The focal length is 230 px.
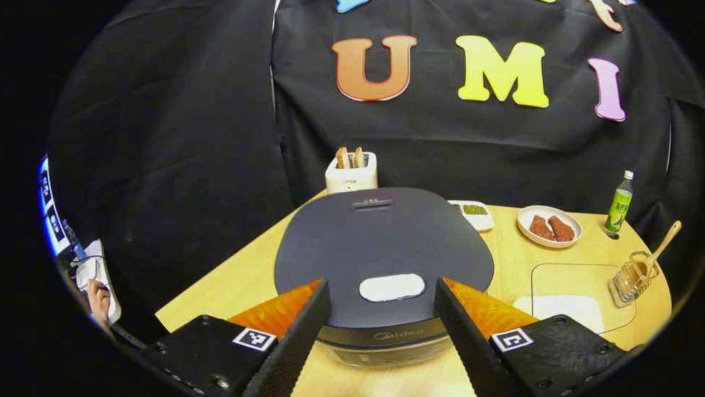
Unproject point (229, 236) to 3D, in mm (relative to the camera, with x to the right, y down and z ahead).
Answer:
(-506, 175, 822)

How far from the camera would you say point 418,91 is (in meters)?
0.703

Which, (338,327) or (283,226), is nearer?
(338,327)

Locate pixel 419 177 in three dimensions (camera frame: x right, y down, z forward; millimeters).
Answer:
(250, -90, 832)

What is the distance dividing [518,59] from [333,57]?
70.8 centimetres

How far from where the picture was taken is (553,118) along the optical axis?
53.0 cm

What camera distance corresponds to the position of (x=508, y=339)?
0.185ft

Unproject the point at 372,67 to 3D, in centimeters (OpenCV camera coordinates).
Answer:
(5.4, -54.6, 71.3)

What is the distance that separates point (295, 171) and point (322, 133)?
233 mm

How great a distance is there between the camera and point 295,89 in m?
0.808

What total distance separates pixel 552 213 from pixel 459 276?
0.609 m

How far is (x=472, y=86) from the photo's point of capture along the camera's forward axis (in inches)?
24.74

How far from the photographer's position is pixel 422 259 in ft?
0.578

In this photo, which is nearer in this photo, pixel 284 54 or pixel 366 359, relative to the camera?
pixel 366 359

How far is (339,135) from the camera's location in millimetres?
850

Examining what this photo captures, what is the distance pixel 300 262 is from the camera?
0.188 meters

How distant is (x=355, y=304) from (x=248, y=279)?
35.9 centimetres

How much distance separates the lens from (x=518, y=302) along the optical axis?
25.9 centimetres

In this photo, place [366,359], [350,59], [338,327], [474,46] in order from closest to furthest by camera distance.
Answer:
[338,327] → [366,359] → [474,46] → [350,59]

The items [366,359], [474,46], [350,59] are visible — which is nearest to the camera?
[366,359]

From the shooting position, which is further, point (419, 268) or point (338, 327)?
point (419, 268)

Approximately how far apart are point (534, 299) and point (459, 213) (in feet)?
0.815

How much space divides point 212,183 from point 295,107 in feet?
1.549
